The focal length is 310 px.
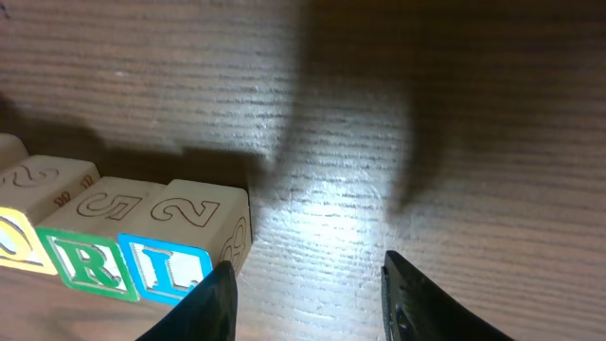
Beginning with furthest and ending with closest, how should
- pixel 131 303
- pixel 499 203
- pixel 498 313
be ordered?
pixel 131 303 > pixel 498 313 > pixel 499 203

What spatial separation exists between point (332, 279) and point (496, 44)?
0.099 meters

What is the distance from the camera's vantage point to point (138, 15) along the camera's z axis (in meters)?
0.086

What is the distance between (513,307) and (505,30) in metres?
0.103

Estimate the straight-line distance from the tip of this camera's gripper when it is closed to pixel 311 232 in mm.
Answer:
24

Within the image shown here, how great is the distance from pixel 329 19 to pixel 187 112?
52 millimetres

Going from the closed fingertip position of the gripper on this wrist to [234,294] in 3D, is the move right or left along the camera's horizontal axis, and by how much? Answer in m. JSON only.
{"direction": "left", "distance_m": 0.020}

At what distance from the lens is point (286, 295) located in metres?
0.138

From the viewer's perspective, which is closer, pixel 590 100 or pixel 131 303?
pixel 590 100

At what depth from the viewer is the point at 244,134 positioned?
0.100 metres

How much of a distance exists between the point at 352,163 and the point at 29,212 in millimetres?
103

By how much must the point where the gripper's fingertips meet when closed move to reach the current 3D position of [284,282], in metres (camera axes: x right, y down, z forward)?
(-0.007, 0.015, 0.039)

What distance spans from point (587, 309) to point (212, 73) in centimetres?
15.4

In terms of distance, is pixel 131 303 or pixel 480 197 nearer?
pixel 480 197

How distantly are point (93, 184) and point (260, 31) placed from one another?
0.088 m

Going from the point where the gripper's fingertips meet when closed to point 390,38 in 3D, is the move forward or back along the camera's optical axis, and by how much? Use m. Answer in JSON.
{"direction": "back", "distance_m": 0.017}

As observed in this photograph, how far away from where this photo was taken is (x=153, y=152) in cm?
11.0

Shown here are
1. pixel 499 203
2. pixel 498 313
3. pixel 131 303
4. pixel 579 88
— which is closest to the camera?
pixel 579 88

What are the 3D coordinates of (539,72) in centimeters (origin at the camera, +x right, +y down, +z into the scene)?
(5.9, -2.4, 7.6)

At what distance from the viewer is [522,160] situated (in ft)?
0.287

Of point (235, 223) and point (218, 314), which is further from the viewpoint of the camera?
point (235, 223)

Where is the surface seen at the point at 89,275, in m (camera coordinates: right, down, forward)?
(-0.071, 0.036, 0.103)

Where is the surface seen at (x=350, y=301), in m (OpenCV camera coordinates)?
(0.022, 0.057, 0.132)

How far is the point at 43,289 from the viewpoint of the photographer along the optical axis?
176 millimetres

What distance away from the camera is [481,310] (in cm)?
12.1

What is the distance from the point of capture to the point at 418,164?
0.308ft

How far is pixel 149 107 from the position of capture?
101 mm
